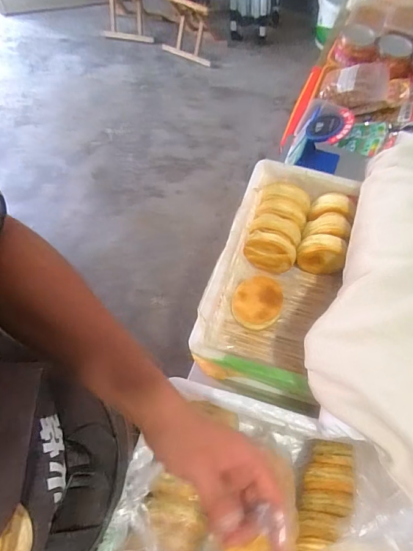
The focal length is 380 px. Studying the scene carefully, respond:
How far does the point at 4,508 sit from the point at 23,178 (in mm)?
2096

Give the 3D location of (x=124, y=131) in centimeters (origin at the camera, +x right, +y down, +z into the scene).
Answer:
(-41.1, -75.0, 219.5)

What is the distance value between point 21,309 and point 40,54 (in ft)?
8.292

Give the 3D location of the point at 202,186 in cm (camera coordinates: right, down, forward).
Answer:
(-0.3, -42.6, 195.7)

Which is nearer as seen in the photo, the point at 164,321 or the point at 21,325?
the point at 21,325

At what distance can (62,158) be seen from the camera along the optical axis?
2.154 meters

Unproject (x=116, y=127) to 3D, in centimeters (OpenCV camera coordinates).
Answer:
(-45.0, -76.7, 218.8)

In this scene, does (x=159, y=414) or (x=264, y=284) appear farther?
(x=264, y=284)

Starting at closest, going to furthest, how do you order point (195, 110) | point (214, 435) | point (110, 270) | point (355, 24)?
point (214, 435), point (355, 24), point (110, 270), point (195, 110)

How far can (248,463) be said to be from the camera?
31.4 centimetres

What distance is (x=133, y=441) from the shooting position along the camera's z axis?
1.672 feet

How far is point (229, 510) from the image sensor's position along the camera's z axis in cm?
27.9

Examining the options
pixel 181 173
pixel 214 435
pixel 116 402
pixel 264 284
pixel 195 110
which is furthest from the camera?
pixel 195 110

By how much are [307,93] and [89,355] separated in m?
1.061

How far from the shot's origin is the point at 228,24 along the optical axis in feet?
7.993

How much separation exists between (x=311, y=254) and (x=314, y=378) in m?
0.285

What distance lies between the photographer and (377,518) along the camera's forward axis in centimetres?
39.3

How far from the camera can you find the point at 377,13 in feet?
3.899

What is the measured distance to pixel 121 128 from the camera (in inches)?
86.32

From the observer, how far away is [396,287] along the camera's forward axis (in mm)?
492

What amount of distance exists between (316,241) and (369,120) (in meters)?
0.605

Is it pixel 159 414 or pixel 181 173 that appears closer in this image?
pixel 159 414

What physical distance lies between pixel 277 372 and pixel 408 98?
92.5 cm
